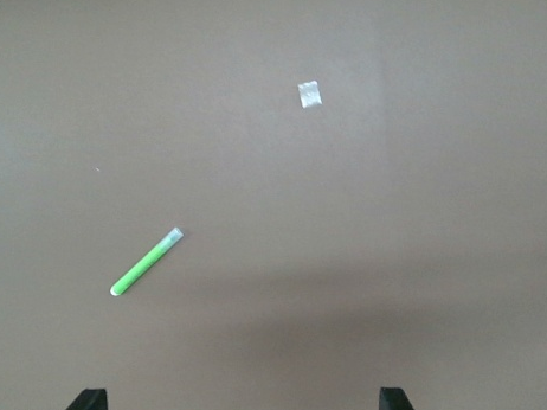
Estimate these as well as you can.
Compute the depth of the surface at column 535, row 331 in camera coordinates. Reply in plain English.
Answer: 23.2 inches from the camera.
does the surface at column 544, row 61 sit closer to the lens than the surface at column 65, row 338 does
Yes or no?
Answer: Yes
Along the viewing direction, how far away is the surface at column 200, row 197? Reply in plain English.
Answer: The surface at column 200, row 197 sits about 24.4 inches away.
